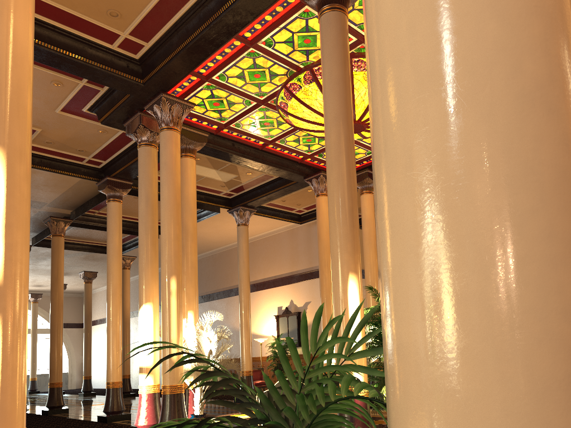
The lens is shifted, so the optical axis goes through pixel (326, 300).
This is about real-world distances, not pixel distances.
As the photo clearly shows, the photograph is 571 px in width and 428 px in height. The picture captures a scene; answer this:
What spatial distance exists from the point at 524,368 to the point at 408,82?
46cm

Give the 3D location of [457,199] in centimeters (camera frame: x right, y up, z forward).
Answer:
(19, 14, 68)

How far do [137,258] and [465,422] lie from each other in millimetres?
24244

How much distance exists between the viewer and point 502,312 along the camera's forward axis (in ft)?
2.13

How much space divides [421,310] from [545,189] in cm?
23

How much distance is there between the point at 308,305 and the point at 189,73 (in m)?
10.5

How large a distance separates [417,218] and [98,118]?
10206mm

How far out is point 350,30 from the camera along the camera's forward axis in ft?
24.2

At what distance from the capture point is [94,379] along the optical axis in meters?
30.8

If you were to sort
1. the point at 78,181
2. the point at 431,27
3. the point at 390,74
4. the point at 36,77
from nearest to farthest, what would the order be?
the point at 431,27 < the point at 390,74 < the point at 36,77 < the point at 78,181

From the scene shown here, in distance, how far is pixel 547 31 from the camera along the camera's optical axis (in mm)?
706

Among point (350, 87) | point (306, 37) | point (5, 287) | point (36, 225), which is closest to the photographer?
point (5, 287)

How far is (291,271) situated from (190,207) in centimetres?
904

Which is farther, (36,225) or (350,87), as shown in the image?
(36,225)

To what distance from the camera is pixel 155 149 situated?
914 centimetres

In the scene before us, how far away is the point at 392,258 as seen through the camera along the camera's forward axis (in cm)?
77

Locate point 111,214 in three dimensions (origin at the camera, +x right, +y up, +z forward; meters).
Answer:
(-5.26, 2.12, 11.94)

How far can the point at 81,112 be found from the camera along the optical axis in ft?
30.7

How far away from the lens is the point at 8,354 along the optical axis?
2943mm

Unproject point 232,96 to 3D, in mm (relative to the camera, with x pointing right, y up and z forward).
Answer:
(-1756, 3826, 9079)

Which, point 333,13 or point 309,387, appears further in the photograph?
point 333,13

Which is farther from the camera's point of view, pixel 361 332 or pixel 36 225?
pixel 36 225

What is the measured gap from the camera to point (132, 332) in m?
27.4
